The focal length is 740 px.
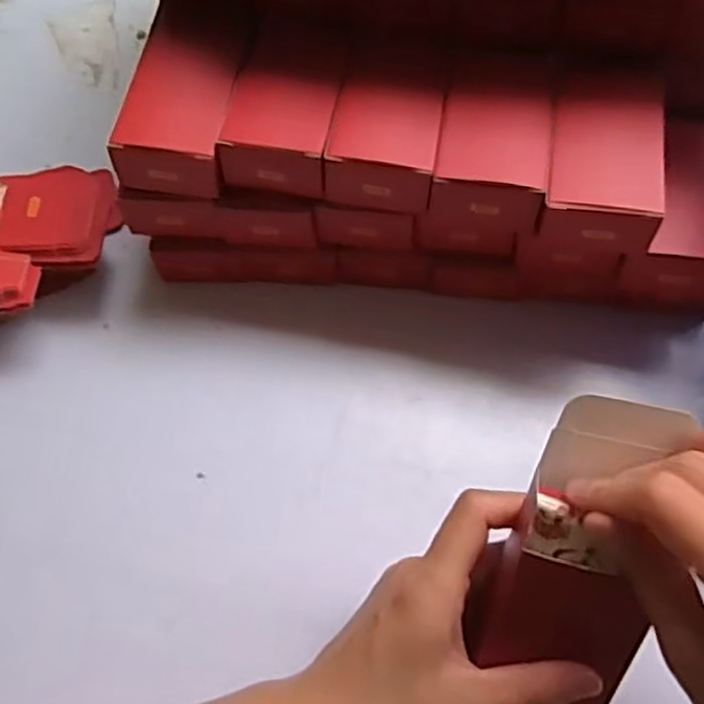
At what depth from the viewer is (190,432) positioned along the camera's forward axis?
383mm

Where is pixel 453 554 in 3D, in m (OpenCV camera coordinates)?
(0.037, 0.074, 0.269)

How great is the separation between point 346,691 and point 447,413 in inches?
6.22

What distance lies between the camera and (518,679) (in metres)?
0.262

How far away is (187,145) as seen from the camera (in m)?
0.355

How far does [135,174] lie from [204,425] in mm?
131

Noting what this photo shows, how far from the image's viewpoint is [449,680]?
0.855 ft

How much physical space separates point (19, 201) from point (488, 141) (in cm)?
25.5

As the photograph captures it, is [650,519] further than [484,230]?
No

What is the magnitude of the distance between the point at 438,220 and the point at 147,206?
15.2 centimetres

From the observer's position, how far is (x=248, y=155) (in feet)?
1.171

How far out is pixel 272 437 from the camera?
1.253 feet

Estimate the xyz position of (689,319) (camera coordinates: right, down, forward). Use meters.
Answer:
(0.188, -0.018, 0.410)

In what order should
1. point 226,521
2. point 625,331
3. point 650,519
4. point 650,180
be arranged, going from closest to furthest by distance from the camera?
point 650,519
point 650,180
point 226,521
point 625,331

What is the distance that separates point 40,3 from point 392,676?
53.9 centimetres

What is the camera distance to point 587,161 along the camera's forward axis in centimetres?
34.0

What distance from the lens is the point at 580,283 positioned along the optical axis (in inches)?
15.38

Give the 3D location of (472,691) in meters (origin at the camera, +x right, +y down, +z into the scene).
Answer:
(0.043, 0.120, 0.261)

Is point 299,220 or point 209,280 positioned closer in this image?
point 299,220

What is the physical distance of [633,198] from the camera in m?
0.326

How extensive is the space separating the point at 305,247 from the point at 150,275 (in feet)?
0.332

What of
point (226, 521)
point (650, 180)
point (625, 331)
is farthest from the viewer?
point (625, 331)
